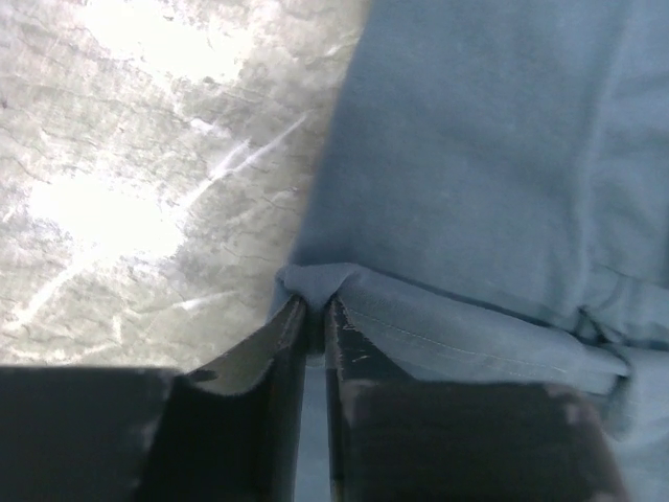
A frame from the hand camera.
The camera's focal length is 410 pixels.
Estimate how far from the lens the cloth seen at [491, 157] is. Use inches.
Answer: 6 inches
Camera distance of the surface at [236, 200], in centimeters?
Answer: 15 centimeters
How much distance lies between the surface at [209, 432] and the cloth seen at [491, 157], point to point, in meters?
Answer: 0.14 meters
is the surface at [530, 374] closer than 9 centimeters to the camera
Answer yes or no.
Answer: No
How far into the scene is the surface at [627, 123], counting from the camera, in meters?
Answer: 0.16 meters
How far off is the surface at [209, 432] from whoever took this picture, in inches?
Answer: 2 inches
